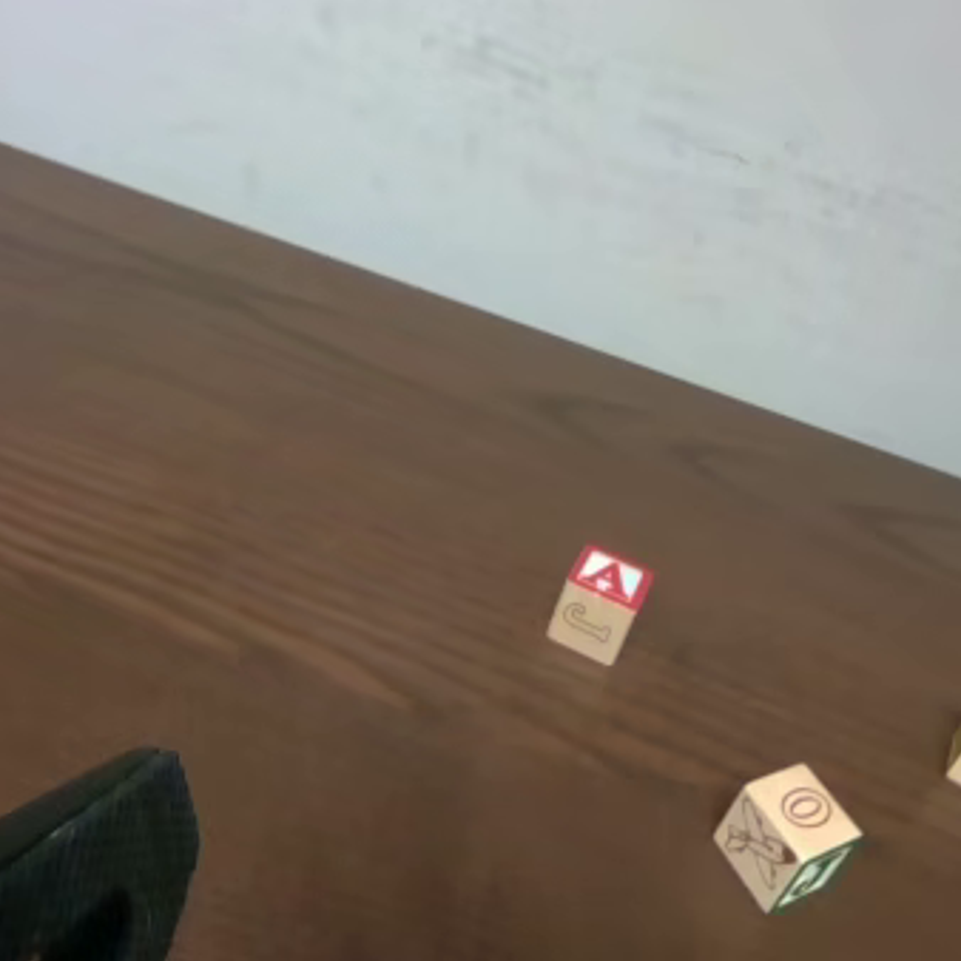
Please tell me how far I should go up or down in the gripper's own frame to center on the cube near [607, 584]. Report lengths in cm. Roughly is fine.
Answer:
down 13 centimetres
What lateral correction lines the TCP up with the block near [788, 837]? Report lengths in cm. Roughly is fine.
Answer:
right 6 centimetres
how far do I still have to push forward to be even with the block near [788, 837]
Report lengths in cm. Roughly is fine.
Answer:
~14 centimetres
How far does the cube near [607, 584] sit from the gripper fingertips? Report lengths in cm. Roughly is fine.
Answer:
~27 centimetres
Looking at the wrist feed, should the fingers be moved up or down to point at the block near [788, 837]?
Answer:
down
